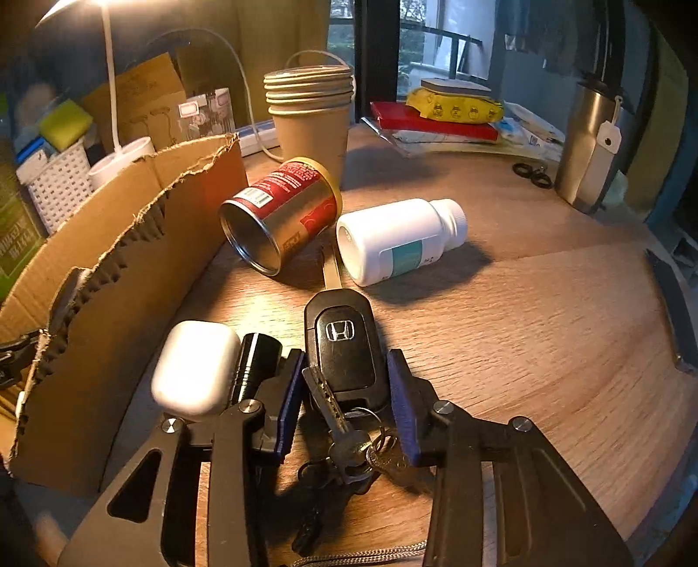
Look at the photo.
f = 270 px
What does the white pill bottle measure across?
4.0 centimeters

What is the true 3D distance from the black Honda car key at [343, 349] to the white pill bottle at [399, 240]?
6.2 centimeters

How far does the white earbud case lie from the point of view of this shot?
10.5 centimeters

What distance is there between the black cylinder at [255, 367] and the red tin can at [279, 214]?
7.9 centimeters

